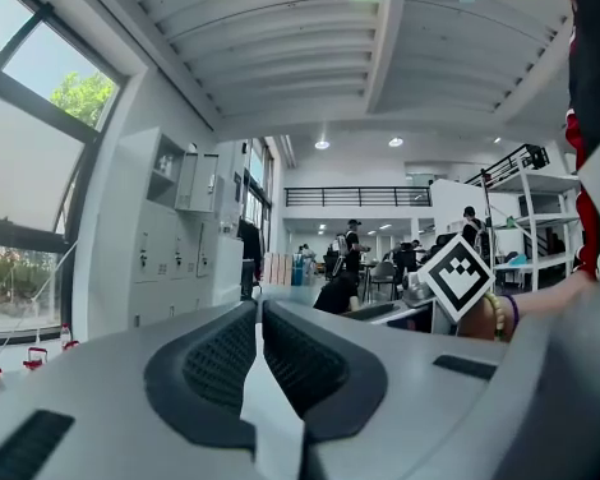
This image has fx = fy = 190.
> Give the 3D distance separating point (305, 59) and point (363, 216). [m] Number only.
3.80
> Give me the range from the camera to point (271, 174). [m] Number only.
4.74
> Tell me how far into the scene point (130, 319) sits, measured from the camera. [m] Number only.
0.77
